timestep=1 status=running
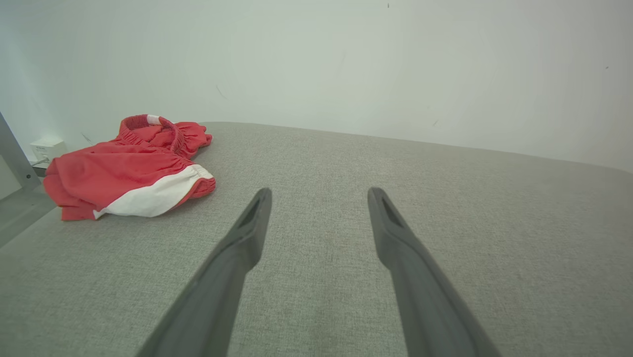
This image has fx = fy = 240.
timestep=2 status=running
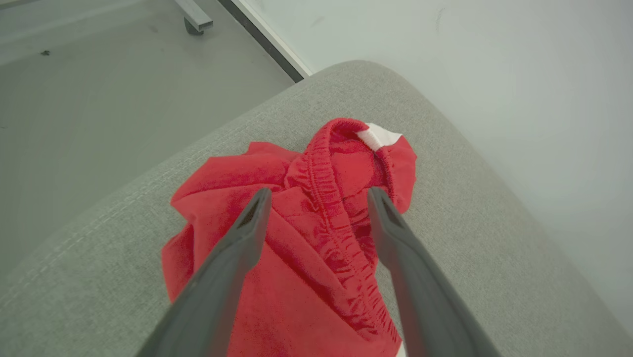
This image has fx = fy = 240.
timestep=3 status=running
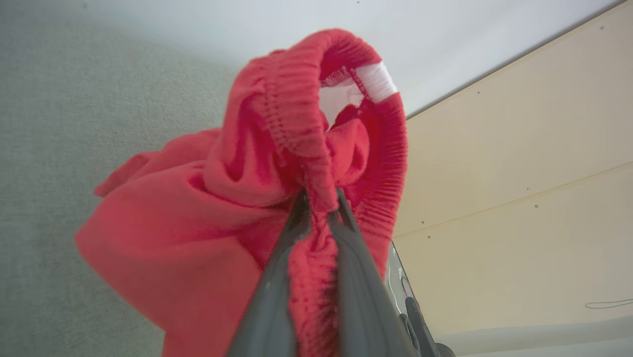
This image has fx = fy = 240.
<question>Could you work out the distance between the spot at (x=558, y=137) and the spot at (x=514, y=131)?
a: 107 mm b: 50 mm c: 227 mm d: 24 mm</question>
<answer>a</answer>
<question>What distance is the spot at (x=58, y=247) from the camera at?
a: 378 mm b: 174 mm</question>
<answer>b</answer>
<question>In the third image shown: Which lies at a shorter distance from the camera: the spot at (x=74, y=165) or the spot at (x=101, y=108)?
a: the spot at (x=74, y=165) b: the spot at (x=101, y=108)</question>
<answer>a</answer>
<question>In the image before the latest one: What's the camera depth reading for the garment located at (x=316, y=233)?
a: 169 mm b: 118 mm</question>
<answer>a</answer>
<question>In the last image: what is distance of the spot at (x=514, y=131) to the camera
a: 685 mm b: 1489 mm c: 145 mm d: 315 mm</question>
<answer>a</answer>
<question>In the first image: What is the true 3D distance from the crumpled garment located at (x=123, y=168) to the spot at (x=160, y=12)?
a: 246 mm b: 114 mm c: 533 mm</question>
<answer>c</answer>
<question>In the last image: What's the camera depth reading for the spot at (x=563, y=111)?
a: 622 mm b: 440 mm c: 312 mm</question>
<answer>a</answer>
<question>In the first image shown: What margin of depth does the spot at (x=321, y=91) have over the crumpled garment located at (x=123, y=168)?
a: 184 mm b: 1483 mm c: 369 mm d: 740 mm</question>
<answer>c</answer>
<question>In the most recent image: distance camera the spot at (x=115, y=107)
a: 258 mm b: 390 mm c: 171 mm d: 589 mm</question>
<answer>a</answer>
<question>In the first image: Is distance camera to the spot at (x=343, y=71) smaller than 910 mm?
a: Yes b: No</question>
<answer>a</answer>
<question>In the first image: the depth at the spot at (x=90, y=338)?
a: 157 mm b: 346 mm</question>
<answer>a</answer>
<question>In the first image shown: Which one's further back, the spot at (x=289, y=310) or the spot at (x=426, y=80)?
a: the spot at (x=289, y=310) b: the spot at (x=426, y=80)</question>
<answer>b</answer>
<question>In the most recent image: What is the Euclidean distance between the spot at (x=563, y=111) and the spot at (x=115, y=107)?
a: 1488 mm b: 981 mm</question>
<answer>b</answer>
